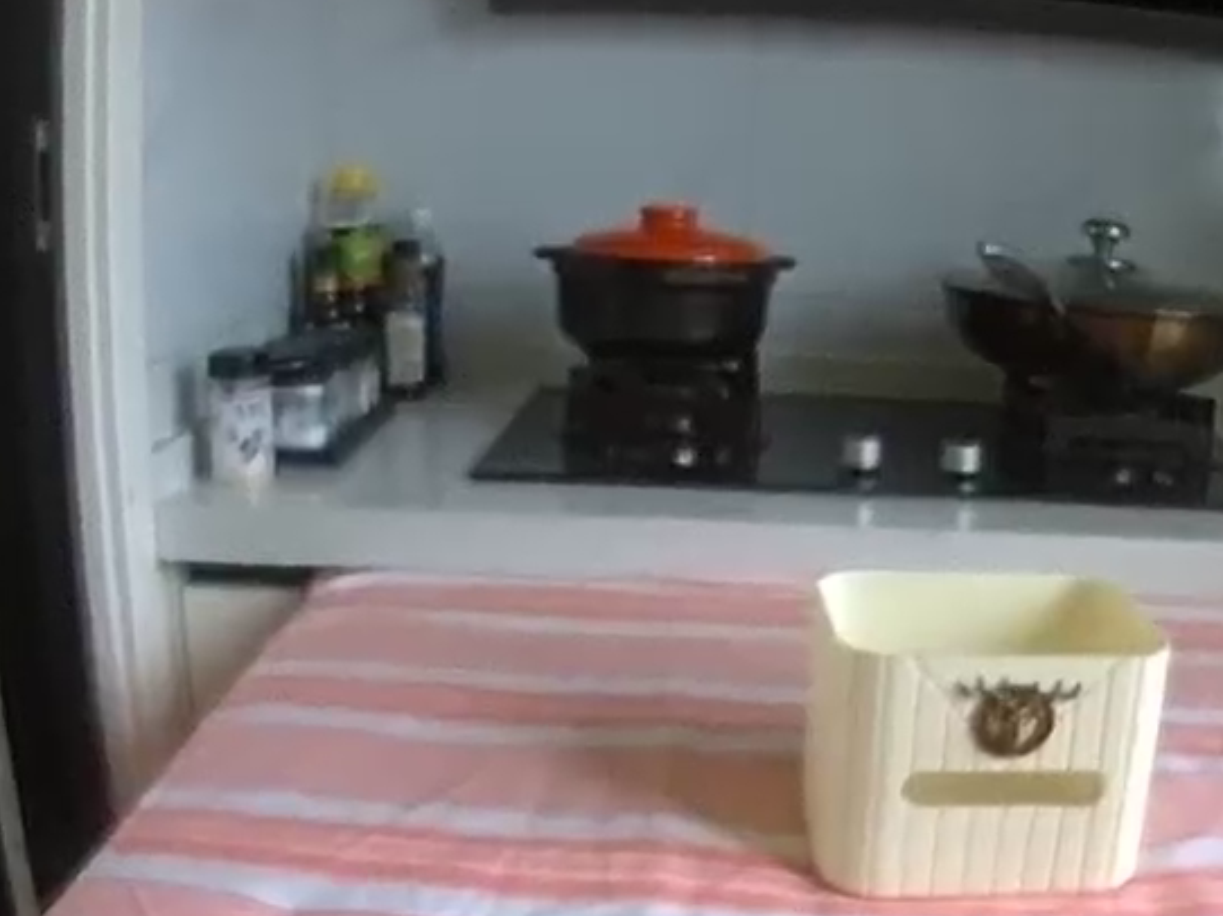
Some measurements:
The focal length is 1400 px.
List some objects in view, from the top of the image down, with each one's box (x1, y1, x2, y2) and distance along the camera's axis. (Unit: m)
1. black pot: [539, 203, 792, 359], 1.255 m
2. cream plastic basket: [803, 571, 1169, 898], 0.630 m

